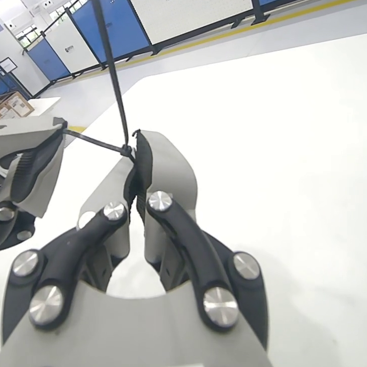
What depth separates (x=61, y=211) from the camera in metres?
0.350

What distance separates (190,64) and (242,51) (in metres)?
0.472

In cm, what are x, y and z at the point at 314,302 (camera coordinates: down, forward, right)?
(7.6, 18.1, 8.3)

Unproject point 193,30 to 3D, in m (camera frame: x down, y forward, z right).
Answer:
(-1.693, 2.333, 0.124)

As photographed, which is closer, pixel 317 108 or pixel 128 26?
pixel 317 108

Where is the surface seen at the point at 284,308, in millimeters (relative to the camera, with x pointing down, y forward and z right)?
(82, 184, 66)

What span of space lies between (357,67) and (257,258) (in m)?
0.266

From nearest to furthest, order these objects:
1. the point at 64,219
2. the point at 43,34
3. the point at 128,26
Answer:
the point at 64,219
the point at 128,26
the point at 43,34

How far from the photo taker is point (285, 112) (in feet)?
0.986

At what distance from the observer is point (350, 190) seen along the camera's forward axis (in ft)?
0.711

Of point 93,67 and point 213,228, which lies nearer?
point 213,228

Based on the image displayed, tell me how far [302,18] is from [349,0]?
257mm

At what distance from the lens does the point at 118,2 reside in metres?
2.383

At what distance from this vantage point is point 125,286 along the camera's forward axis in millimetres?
232

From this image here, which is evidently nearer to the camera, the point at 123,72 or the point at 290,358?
the point at 290,358

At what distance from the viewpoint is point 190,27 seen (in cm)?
232.3

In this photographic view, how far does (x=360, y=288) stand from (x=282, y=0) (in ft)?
7.974

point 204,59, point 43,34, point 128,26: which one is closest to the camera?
point 204,59

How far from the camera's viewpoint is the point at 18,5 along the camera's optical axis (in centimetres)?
363.8

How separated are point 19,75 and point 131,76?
3.068 meters

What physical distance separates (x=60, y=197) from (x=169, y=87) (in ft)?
1.068

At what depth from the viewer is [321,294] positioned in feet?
0.599

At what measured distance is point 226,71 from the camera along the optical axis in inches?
16.90
